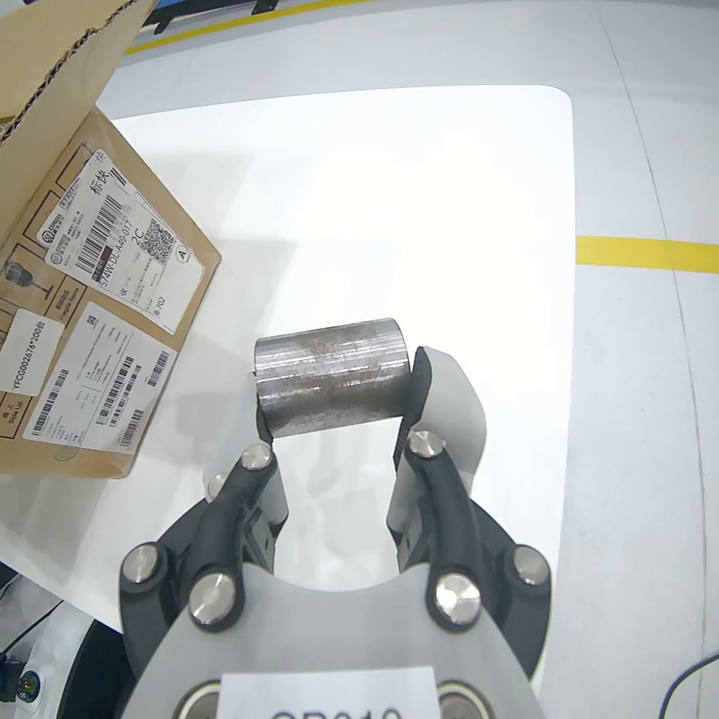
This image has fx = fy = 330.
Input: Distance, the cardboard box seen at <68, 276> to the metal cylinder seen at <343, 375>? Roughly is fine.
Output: Around 22 centimeters, point to point.
